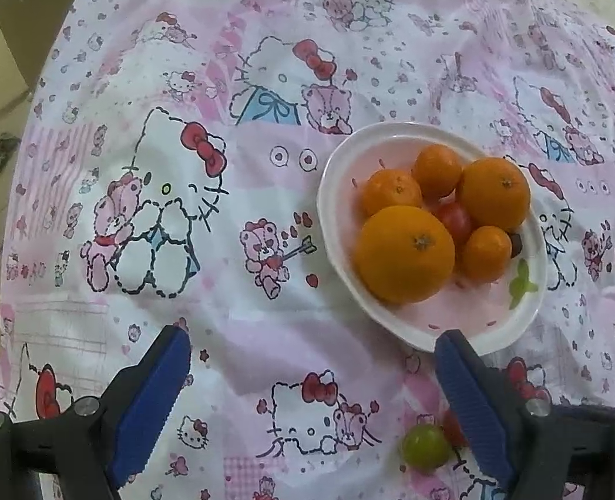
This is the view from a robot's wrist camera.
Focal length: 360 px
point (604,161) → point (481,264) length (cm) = 27.8
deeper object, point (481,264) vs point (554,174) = point (554,174)
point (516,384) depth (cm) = 22.8
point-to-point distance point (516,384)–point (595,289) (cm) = 16.2
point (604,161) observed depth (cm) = 32.4
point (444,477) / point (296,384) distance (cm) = 12.1
